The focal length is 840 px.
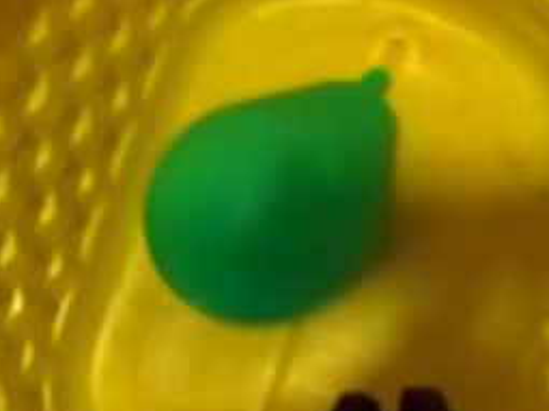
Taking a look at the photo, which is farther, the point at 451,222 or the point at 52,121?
the point at 451,222

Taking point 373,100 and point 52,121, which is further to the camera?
point 373,100

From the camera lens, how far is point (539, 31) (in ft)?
0.809

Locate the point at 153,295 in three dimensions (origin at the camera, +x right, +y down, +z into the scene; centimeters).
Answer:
(-3.9, 2.8, 26.5)

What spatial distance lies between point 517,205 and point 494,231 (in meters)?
0.011

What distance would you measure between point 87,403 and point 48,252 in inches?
2.05

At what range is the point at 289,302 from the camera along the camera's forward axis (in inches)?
9.56

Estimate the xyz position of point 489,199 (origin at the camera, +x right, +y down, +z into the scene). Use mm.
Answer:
(67, -2, 255)

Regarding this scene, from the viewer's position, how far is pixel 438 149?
26.1 cm

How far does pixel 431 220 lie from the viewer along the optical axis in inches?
10.11

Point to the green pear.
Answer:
(268, 205)

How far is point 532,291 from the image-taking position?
0.243 m

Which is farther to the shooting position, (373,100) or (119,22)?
(373,100)

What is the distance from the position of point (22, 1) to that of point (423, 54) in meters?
0.130

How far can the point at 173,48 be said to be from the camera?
0.268 m

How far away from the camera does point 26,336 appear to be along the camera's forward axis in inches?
9.27

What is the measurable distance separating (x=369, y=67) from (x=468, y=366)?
0.101 m

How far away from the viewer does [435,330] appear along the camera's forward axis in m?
0.249
